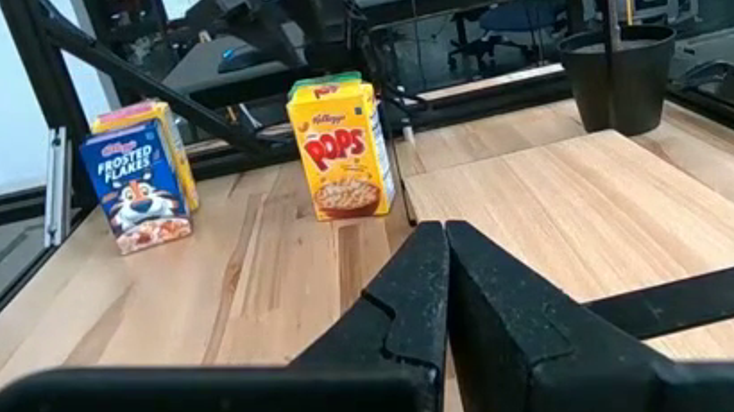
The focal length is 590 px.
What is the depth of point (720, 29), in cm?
452.4
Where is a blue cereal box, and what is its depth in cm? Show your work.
Pixel: (126, 154)
Opposite edges: (120, 130), (155, 245)
Size in the image = √((155 − 120)² + (245 − 130)²) = 120 px
True size ≈ 12.2 cm
Depth = focal length × true size ÷ size in the image = 590 × 12.2 ÷ 120 = 60.0 cm
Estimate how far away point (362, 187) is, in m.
0.547
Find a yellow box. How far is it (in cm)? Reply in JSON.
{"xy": [333, 115], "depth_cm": 52.8}
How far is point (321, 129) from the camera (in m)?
0.536
